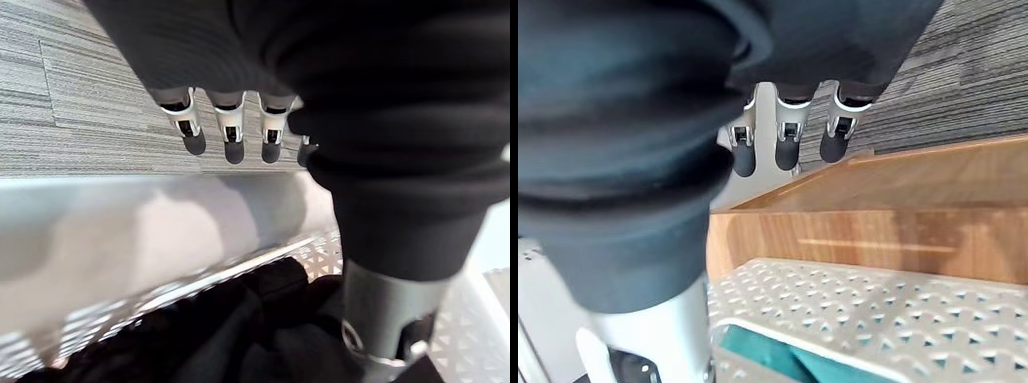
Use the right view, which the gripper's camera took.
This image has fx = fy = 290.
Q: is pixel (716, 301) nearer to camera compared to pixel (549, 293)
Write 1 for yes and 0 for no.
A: 1
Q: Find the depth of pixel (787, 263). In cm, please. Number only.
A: 24.2
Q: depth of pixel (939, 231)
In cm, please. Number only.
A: 17.6
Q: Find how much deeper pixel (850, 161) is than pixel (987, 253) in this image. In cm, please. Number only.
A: 37.2
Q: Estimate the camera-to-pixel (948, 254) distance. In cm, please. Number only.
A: 17.5
